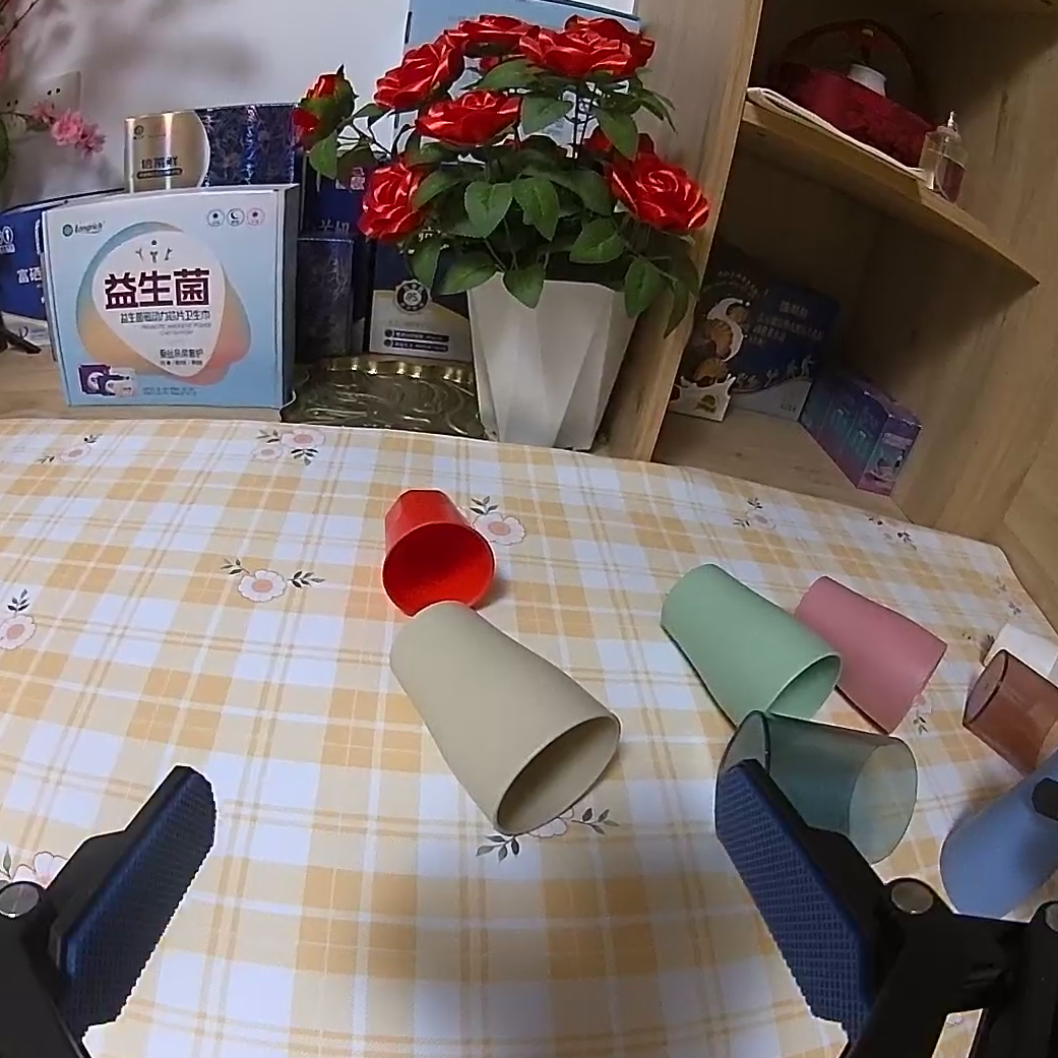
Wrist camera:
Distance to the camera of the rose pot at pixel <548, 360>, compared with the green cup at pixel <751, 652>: farther.
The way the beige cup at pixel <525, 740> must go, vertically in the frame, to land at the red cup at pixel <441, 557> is up.
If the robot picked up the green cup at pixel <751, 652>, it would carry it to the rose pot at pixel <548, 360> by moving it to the left in the frame.
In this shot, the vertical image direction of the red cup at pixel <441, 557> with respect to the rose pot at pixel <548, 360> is down.
